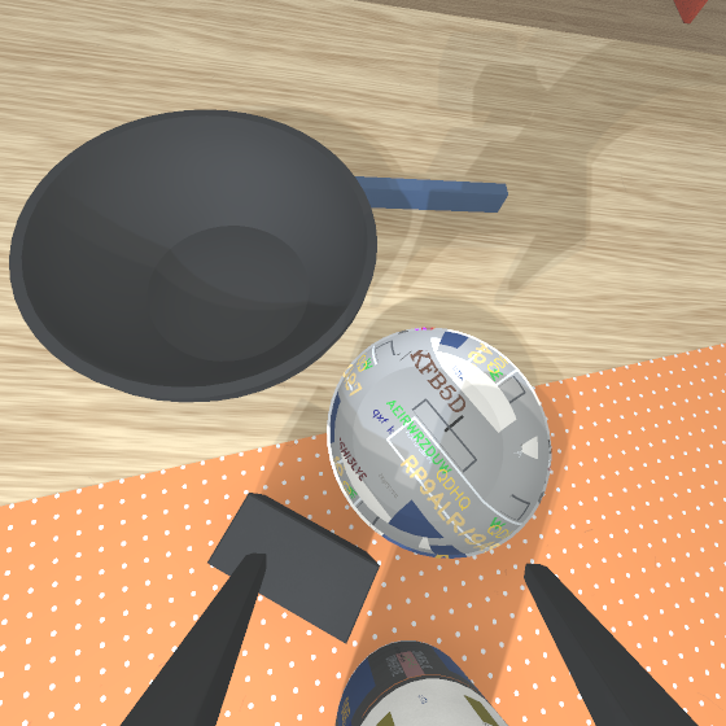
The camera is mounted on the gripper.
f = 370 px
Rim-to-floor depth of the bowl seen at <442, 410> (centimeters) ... 2.3
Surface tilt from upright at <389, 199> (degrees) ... 0
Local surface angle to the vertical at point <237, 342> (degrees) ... 90
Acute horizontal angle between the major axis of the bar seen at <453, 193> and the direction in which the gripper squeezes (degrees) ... 5
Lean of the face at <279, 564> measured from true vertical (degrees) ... 90
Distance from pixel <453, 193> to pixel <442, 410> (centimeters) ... 15.6
